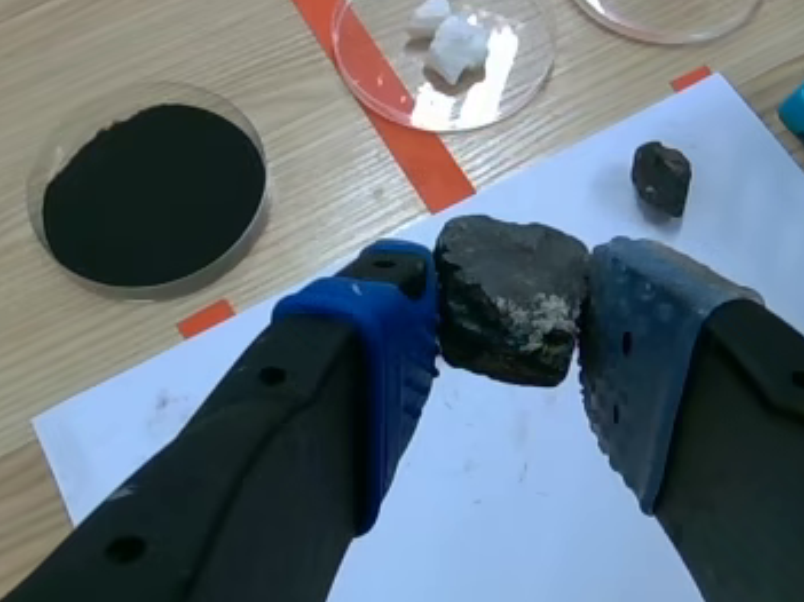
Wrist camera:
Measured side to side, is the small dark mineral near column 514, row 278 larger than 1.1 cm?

yes

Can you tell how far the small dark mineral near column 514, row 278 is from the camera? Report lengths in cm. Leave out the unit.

13.8

